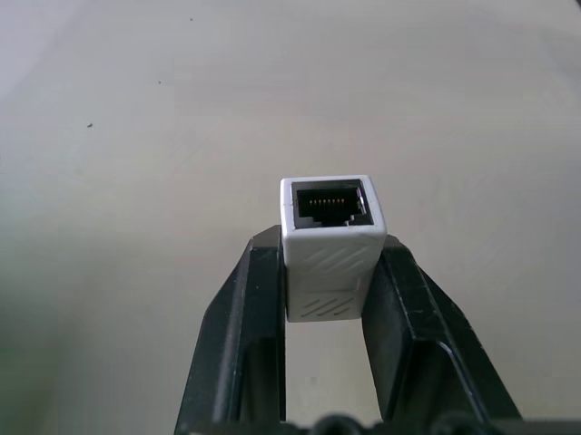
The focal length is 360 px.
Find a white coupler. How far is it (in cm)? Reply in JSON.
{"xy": [331, 245], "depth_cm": 7.3}
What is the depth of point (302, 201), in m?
0.081
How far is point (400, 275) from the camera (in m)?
0.072
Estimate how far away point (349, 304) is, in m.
0.086
